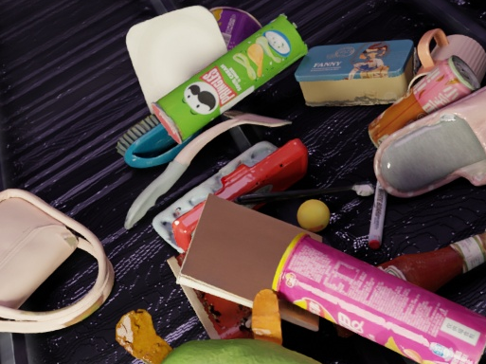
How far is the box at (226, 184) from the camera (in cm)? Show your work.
Opposite edges: (159, 235), (305, 146)
True span ≈ 22.1 cm
Apparent span = √((305 - 159)² + (235 - 146)²) = 171 px
Focal length ≈ 870 px
Distance = focal length × true span / apparent span = 870 × 22.1 / 171 = 112.4 cm
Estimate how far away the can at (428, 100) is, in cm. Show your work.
Opposite edges: (368, 133), (474, 72)
True span ≈ 15.5 cm
Apparent span = √((474 - 368)² + (133 - 72)²) = 122 px
Distance = focal length × true span / apparent span = 870 × 15.5 / 122 = 110.5 cm
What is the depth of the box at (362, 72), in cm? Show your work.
Opposite edges: (294, 76), (416, 65)
True span ≈ 17.9 cm
Apparent span = √((416 - 294)² + (76 - 65)²) = 122 px
Distance = focal length × true span / apparent span = 870 × 17.9 / 122 = 127.6 cm
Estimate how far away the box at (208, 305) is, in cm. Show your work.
Opposite edges: (168, 263), (253, 330)
True span ≈ 11.9 cm
Apparent span = √((253 - 168)² + (330 - 263)²) = 108 px
Distance = focal length × true span / apparent span = 870 × 11.9 / 108 = 95.9 cm
